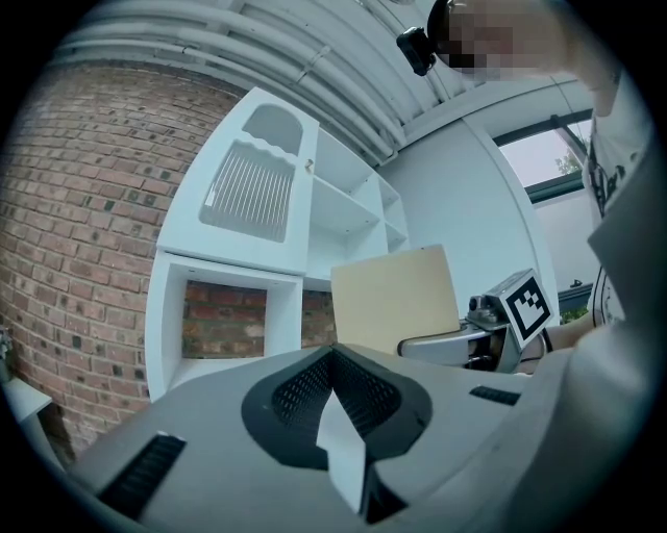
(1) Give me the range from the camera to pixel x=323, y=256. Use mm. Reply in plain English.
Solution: The estimated depth of pixel x=323, y=256 from the camera is 747 mm.
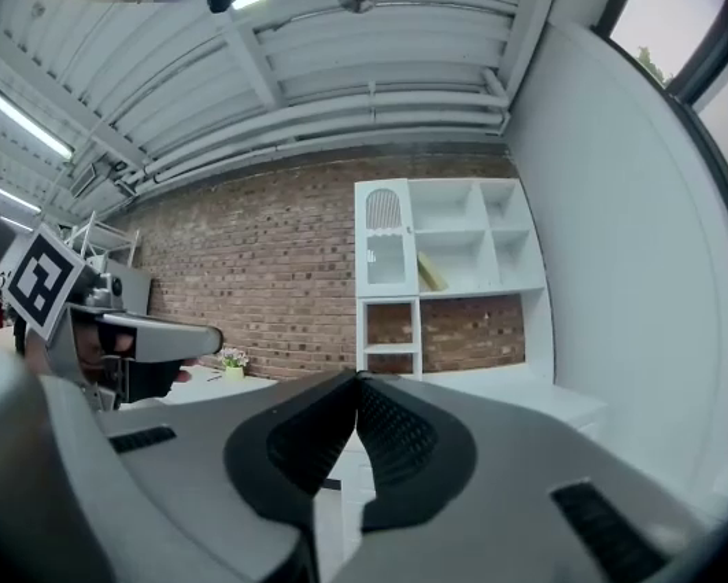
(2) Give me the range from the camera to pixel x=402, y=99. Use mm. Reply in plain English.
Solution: The estimated depth of pixel x=402, y=99 from the camera is 1020 mm.
